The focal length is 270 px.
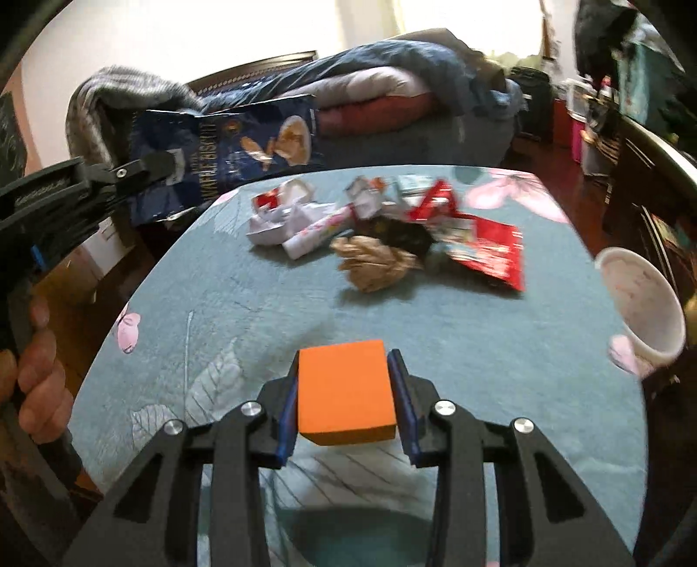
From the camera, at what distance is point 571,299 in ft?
0.540

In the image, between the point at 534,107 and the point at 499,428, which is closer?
the point at 499,428

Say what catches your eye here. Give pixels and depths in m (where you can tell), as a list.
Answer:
- white bin [641,305]
- round bench [436,332]: 0.178 m
- red wrapper [492,249]: 0.213 m
- orange block [346,391]: 0.091 m
- brown paper wad [375,262]: 0.201 m

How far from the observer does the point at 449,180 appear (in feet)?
1.094

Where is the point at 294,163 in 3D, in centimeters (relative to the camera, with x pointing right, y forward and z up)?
(-3.6, 16.0, 8.3)

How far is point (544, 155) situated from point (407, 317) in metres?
2.419

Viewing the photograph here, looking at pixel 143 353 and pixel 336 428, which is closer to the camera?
pixel 336 428

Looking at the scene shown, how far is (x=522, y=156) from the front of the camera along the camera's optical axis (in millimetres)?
1594

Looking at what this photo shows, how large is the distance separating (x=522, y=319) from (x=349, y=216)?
182mm

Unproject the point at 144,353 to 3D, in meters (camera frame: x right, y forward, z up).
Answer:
(-0.218, 0.217, -0.068)

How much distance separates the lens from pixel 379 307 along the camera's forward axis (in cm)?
20.4

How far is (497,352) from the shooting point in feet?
0.511

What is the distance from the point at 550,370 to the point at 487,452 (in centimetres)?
11.8

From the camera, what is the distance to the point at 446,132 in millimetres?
529

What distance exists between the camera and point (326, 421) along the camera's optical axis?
8.4cm

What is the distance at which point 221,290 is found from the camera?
0.851 feet

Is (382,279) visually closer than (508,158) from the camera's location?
Yes

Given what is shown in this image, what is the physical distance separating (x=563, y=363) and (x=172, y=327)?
348 millimetres
